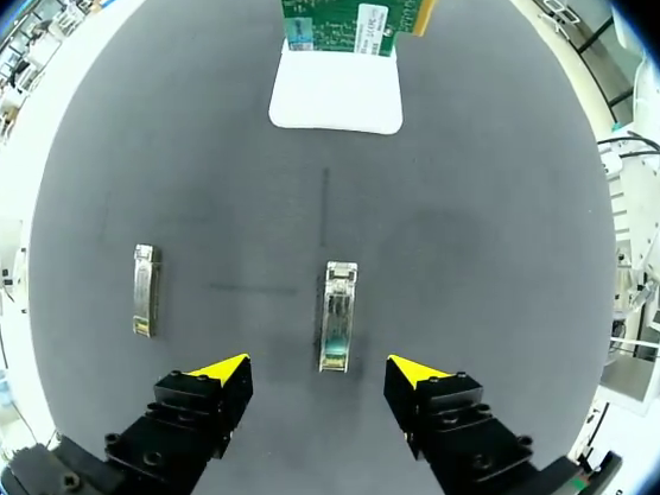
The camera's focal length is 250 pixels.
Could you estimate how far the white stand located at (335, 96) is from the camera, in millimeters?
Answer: ~136 mm
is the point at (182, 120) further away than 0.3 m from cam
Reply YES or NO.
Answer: NO
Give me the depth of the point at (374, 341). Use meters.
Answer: ~0.13 m
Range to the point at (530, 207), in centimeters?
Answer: ~14 cm
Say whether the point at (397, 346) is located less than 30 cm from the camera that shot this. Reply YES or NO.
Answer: YES
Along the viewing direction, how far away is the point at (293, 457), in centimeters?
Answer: ~11 cm
